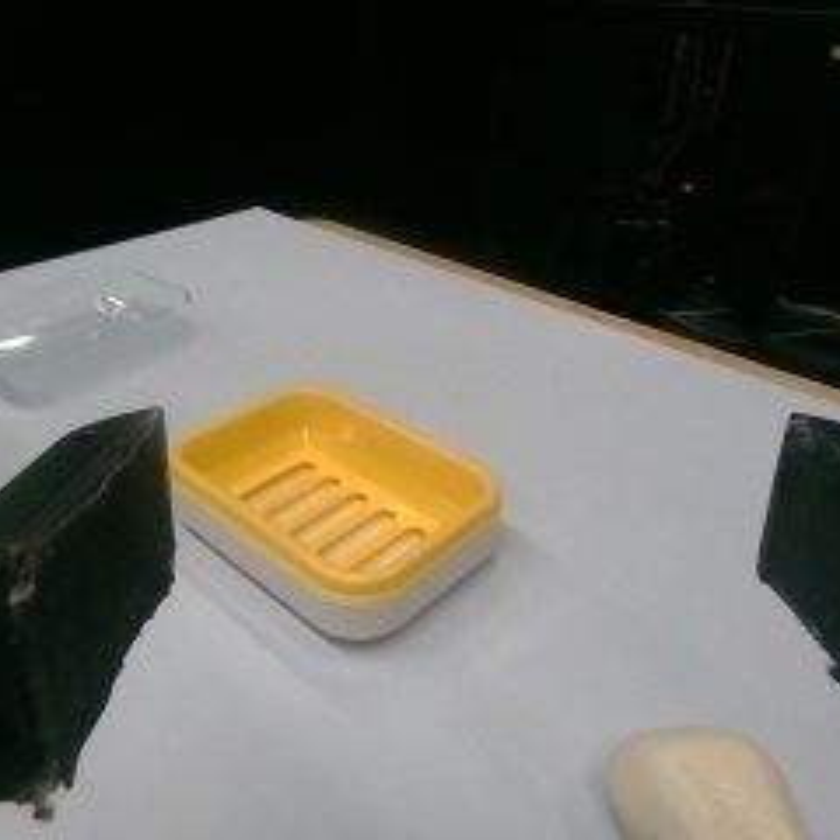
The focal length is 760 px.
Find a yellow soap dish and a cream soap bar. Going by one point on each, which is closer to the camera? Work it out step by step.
Yellow soap dish: pixel (337, 502), depth ~ 34.2 cm
Cream soap bar: pixel (701, 789), depth ~ 20.4 cm
Compare the depths: 20.4 < 34.2
Closer to the camera: cream soap bar
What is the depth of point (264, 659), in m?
0.28
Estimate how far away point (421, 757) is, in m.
0.25
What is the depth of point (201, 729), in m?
0.25
